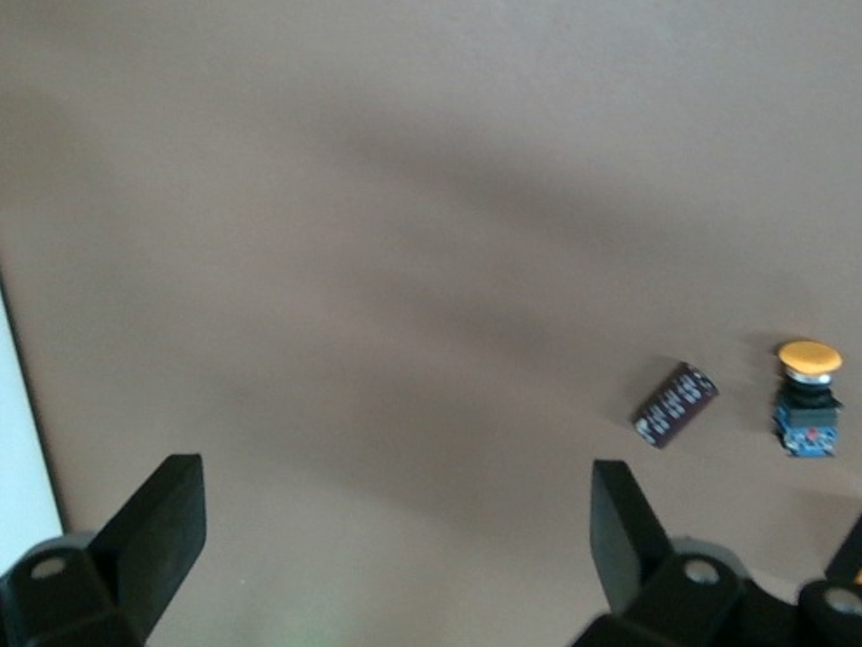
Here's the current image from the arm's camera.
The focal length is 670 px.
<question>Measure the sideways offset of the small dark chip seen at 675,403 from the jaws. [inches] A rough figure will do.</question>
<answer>From here, 7 inches to the right.</answer>
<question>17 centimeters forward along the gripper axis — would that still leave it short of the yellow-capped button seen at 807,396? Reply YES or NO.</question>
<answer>YES</answer>
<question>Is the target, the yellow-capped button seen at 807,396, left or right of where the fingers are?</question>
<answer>Right, that's it.</answer>
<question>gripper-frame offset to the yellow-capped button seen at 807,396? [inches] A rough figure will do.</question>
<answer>It's 11 inches to the right, 4 inches down and 12 inches forward in the gripper's frame.</answer>
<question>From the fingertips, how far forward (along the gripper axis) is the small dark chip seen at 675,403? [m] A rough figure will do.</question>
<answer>0.31 meters along the approach axis.</answer>
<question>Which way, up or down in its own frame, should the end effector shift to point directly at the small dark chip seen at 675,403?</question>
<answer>For pointing at the small dark chip seen at 675,403, the required vertical shift in the gripper's frame is down.</answer>
